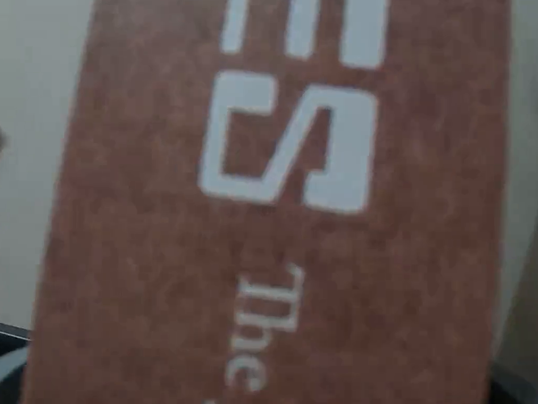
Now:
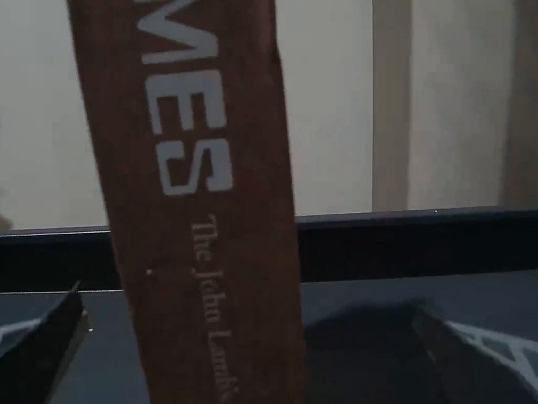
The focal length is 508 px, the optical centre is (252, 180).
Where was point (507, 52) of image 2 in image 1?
[535, 206]
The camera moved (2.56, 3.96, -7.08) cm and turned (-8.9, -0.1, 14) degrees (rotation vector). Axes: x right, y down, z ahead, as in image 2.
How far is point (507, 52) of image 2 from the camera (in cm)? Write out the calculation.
Match in image 1: (535, 206)
Lens distortion: too large to triangulate
Depth by eye ≈ 148.7 cm
